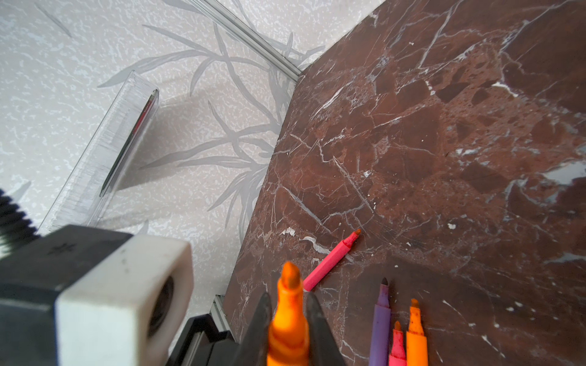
In this photo, does the point at (307, 351) lie less than 1 in from the point the shot was taken from? Answer yes or no.
Answer: no
Determine whether the point at (368, 134) is positioned farther from the camera than the point at (139, 154). Answer yes or no.
Answer: no
Looking at this photo, is the point at (409, 109) farther from the camera than the point at (121, 54)? Answer yes or no.
Answer: no
How far from the camera would you say the point at (233, 233) is (inches)? Leave out the unit.
Answer: 25.3
